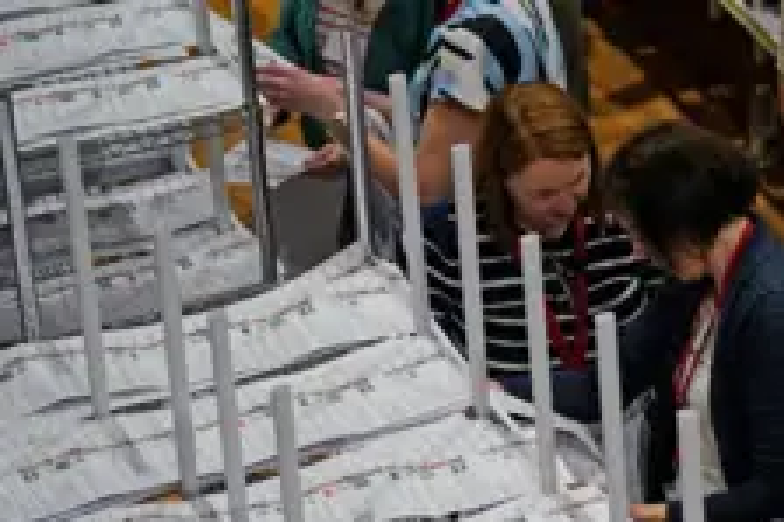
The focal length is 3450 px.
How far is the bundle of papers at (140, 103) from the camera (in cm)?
503.9
